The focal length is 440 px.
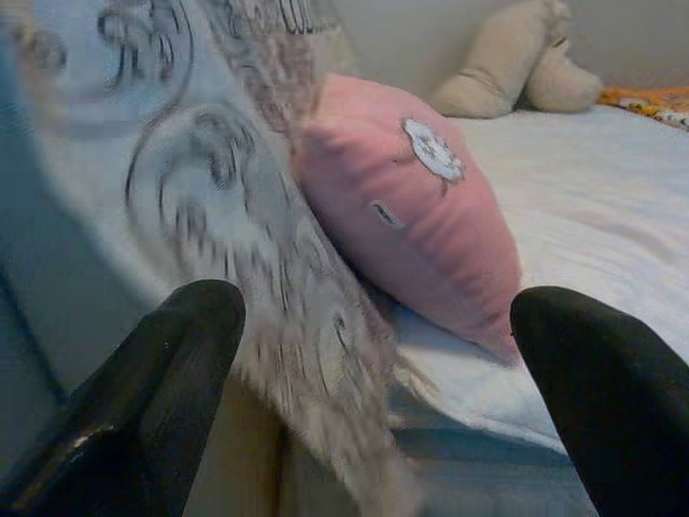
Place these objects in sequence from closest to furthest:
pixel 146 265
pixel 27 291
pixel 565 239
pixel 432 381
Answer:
pixel 146 265
pixel 27 291
pixel 432 381
pixel 565 239

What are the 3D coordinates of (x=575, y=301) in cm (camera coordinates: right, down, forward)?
(4.5, 0.8, 8.7)

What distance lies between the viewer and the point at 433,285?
381 mm

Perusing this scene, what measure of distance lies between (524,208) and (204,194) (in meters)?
0.602

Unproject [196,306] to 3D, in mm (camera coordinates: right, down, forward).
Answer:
(-29, 9, 85)

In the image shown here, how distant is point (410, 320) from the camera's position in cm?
43.5

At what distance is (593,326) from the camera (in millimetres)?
76

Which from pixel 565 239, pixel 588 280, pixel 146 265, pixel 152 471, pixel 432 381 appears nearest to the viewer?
pixel 152 471

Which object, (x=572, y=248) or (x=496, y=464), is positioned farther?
(x=572, y=248)

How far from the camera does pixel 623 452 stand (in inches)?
2.67

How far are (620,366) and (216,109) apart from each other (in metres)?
0.207

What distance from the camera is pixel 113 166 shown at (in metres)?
0.165

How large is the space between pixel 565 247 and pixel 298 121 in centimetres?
37.8

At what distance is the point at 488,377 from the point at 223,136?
0.311 meters

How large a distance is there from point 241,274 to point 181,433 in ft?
0.446

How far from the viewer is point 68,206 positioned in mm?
151

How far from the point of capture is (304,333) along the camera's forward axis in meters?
0.239

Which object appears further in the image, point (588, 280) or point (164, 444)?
point (588, 280)

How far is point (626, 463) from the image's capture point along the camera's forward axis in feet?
0.221

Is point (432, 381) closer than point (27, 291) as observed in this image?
No

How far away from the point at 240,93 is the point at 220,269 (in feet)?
0.390

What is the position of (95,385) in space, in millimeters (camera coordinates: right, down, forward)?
(-37, 18, 63)

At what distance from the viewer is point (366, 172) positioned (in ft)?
1.104
